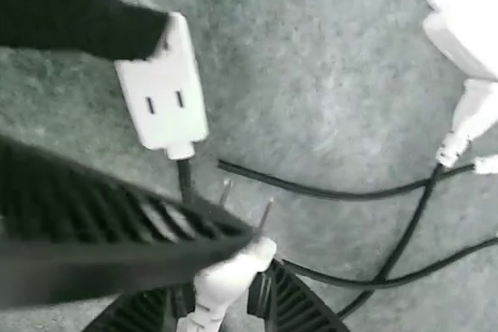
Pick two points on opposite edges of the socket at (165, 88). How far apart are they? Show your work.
Real span: about 3.0 cm
Endpoints: (125, 98), (199, 80)
Apparent span = sqrt((199 - 125)^2 + (98 - 80)^2) = 76 px
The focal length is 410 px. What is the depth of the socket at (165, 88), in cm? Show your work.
Depth = focal length * real span / apparent span = 410 * 3.0 / 76 = 16.2 cm
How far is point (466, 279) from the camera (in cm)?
23.1
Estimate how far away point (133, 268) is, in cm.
6.1
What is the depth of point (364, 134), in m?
0.20
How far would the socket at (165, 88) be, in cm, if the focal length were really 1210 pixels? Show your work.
Depth = focal length * real span / apparent span = 1210 * 3.0 / 76 = 47.8 cm
